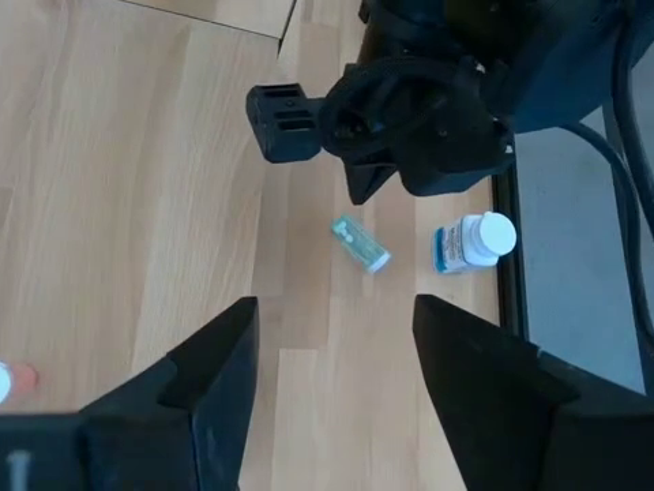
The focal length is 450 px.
1. Planning a pinch grasp on the white bottle at (470,243): how wide is it? Round it.
The white bottle at (470,243) is roughly 0.05 meters across.
2. How far away from the viewer does the white bottle at (470,243) sit? Round it.
The z-distance from the camera to the white bottle at (470,243) is 0.41 meters.
3. How long does the white bottle at (470,243) measure from end to end? Round it.
The estimate for the length of the white bottle at (470,243) is 0.08 meters.
